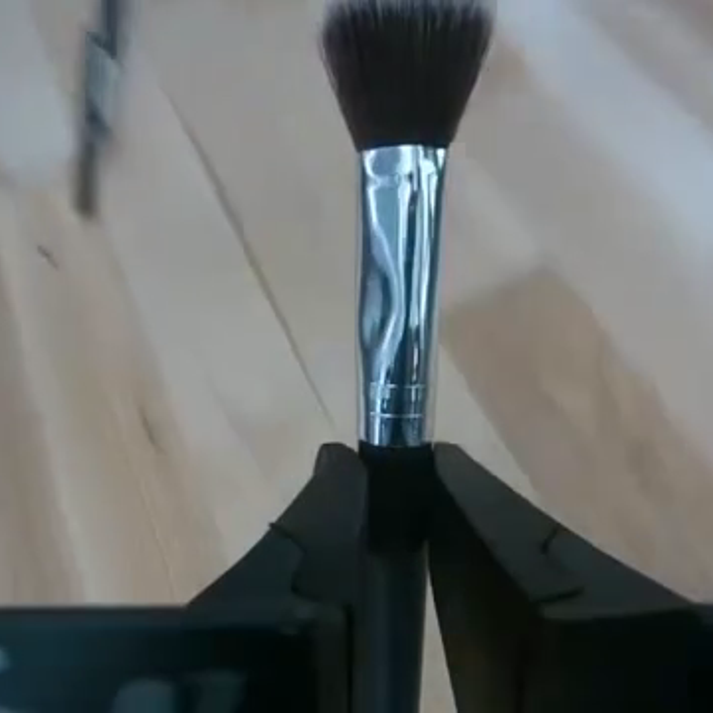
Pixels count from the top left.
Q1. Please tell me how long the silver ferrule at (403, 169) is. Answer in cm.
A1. Approx. 4.5 centimetres

